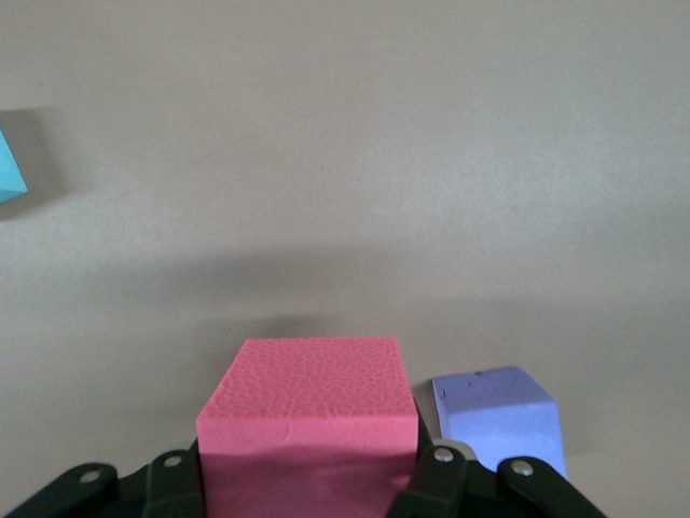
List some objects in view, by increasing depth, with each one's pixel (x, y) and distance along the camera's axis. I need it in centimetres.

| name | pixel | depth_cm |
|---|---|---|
| purple foam block | [500, 413] | 22.8 |
| light blue block | [12, 183] | 28.2 |

